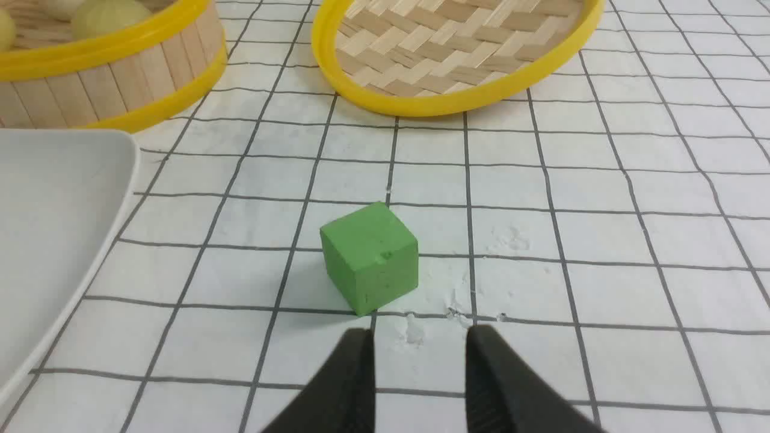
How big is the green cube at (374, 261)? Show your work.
Real span ≈ 4.5 cm
Endpoints: (348, 213), (395, 299)
Apparent span = √((395 - 348)² + (299 - 213)²) = 98 px
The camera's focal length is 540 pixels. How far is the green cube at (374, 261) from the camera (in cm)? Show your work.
Depth = focal length × real span / apparent span = 540 × 4.5 / 98 = 24.8 cm
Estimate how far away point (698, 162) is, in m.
0.32
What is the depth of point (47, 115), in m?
0.32
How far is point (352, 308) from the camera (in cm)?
24.6
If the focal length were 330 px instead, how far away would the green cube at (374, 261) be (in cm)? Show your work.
Depth = focal length × real span / apparent span = 330 × 4.5 / 98 = 15.2 cm
